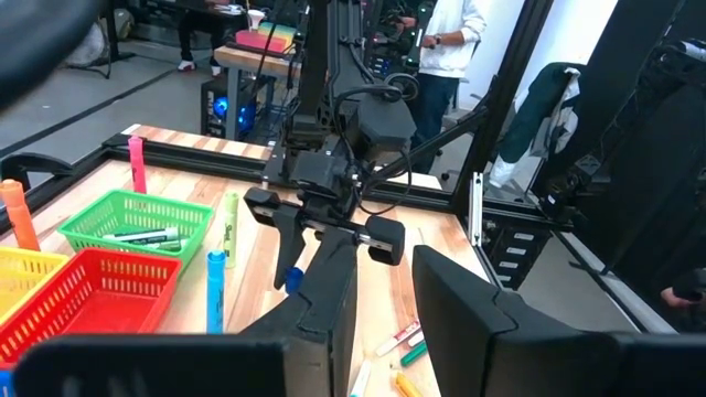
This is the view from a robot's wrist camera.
Between the surface at (178, 157) and the surface at (305, 90), what's the distance, in mm? No need to be exact. Answer in a sentence.
Measured in 3D, the distance from the surface at (178, 157) to the surface at (305, 90) is 307 mm.
Given the surface at (178, 157) and the surface at (290, 250), return the one farther from the camera. Answer in a sentence.
From the camera's viewpoint, the farther of the surface at (178, 157) and the surface at (290, 250) is the surface at (178, 157).
please estimate depth for the surface at (527, 342)
Use mm. No need to be exact. Answer in a sentence.
Relative to the camera, the surface at (527, 342) sits at a depth of 51 mm.
What distance separates the surface at (104, 39) from the camera, in mm? No need to be exact. Answer in a sentence.
Relative to the camera, the surface at (104, 39) sits at a depth of 3496 mm.
How far back from the lens is the surface at (618, 286), in mm? No need to be exact. Answer in a sentence.
Looking through the camera, the surface at (618, 286) is about 2126 mm away.
what depth is the surface at (305, 90) at
Use mm. No need to be exact. Answer in a sentence.
In camera coordinates, the surface at (305, 90) has a depth of 644 mm.
How far is the surface at (501, 120) from the surface at (618, 286), in mm? No need to be exact. Answer in a sentence.
Taking depth into account, the surface at (501, 120) and the surface at (618, 286) are 2057 mm apart.
